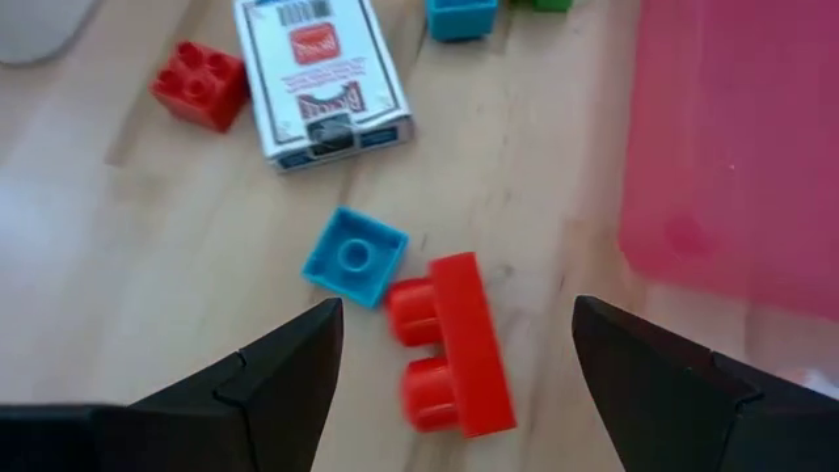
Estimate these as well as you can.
For pointing at the red block at (451, 348), the required shift in the wrist image is down.
Aligning the TCP with the white card requires a shift to the left.
The off-center distance of the teal block at (354, 253) from the gripper centerline is 0.04 m left.
Only counting the approach direction, the teal block at (354, 253) is forward of the fingertip plane by 0.07 m.
